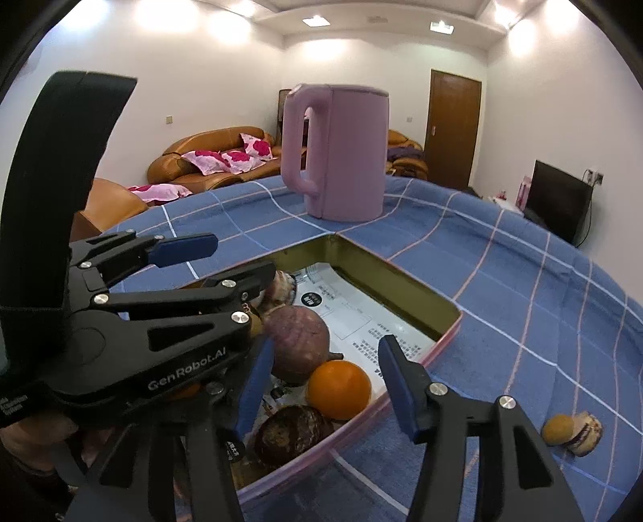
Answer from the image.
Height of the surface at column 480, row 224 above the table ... 4 centimetres
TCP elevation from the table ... 5 centimetres
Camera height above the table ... 15 centimetres
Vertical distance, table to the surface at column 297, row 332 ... 4 centimetres
